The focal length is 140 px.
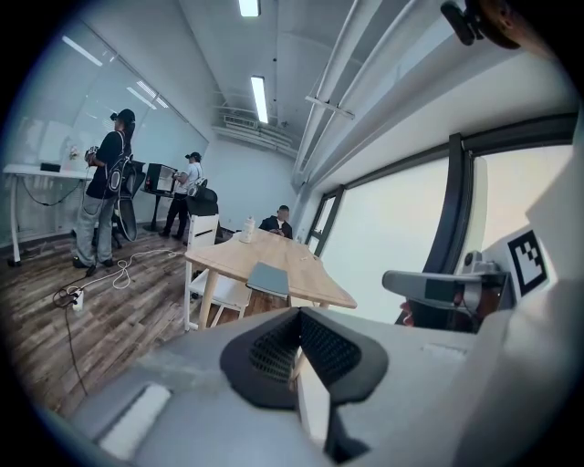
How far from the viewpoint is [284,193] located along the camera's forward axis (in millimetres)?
3743

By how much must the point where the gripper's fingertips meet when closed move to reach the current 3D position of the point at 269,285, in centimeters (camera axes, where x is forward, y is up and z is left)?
(36.7, -12.3, 9.8)

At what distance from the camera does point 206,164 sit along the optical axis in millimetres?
3323

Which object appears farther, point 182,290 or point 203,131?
point 203,131

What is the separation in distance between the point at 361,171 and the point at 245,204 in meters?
3.143

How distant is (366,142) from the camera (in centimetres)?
93.1

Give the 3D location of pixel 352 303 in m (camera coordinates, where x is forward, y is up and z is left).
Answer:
(0.569, -0.309, -0.268)

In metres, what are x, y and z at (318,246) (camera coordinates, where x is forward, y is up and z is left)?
(2.143, -0.165, -0.372)

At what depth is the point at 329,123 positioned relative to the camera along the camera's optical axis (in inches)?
41.59

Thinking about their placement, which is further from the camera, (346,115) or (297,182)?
(297,182)

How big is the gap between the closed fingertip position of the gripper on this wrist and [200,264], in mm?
508

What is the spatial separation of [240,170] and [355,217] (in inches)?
133.97

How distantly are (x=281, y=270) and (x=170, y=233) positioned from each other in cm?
288.2

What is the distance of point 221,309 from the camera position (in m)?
1.057

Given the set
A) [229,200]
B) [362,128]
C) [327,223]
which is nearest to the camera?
[362,128]

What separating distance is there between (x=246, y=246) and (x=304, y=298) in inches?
20.18

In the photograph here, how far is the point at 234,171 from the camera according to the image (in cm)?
347.5

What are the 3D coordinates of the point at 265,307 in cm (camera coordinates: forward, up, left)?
(138.7, -78.3, 31.1)

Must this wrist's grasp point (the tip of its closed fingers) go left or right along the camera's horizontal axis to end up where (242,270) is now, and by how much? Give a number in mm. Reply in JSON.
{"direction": "left", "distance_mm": 220}

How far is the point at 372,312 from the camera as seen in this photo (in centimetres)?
83.9

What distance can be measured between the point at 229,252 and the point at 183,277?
1181 mm

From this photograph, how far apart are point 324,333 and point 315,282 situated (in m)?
0.635

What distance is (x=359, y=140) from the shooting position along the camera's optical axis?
3.523 ft

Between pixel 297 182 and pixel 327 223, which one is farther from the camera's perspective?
pixel 297 182

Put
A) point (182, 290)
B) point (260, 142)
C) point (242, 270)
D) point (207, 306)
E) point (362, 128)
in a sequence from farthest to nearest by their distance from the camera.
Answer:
point (260, 142) → point (182, 290) → point (362, 128) → point (207, 306) → point (242, 270)

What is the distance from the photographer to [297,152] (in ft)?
10.604

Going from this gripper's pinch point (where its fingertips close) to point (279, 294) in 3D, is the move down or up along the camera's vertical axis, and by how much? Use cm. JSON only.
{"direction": "down", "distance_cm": 14.4}
